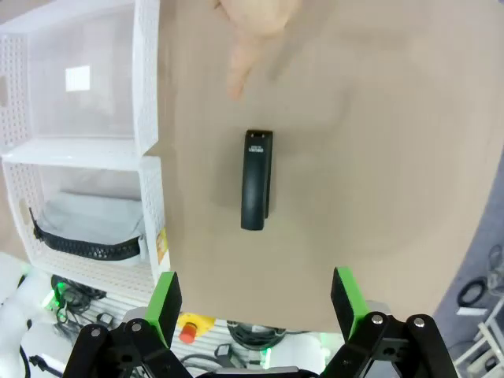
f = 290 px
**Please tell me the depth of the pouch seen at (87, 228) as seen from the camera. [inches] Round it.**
roughly 15 in

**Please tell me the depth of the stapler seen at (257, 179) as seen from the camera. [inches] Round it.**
roughly 13 in

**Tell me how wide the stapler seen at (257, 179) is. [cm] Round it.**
roughly 3 cm

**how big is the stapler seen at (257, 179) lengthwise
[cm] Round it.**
roughly 12 cm

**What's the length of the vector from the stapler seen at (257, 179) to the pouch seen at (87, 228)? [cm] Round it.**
roughly 27 cm

